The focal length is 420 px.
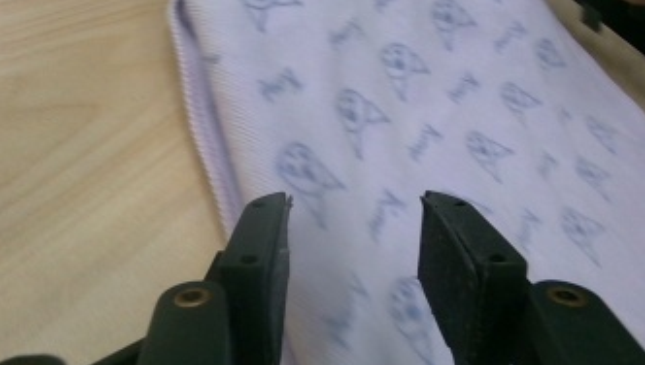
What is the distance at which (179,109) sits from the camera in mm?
155

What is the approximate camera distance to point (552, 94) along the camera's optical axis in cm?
27.1

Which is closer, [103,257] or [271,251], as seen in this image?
[271,251]

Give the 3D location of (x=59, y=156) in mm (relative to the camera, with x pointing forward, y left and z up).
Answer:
(127, 81, 8)

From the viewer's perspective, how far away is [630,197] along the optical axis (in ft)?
0.850

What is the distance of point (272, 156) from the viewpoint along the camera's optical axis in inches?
5.13

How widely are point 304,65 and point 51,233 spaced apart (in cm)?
10.3

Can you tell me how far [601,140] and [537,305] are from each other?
25.8 centimetres

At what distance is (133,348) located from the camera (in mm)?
65

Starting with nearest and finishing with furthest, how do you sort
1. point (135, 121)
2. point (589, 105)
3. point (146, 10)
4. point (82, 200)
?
point (82, 200) → point (135, 121) → point (146, 10) → point (589, 105)

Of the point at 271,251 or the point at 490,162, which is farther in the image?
the point at 490,162

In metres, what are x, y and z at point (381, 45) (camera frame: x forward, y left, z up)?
(0.205, -0.028, 0.065)

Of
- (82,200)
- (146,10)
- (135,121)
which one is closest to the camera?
(82,200)

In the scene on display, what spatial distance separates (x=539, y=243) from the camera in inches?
7.91

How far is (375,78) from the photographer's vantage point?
0.192 m

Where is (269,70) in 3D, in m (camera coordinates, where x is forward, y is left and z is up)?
(0.151, 0.019, 0.039)

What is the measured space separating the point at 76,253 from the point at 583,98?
308mm

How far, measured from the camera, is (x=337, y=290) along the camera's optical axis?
0.388 feet

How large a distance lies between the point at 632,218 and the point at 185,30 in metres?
0.262

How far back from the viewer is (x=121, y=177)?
0.132 m

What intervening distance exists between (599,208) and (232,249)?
0.780 feet

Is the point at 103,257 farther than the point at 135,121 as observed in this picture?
No

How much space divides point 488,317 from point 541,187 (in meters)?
0.174
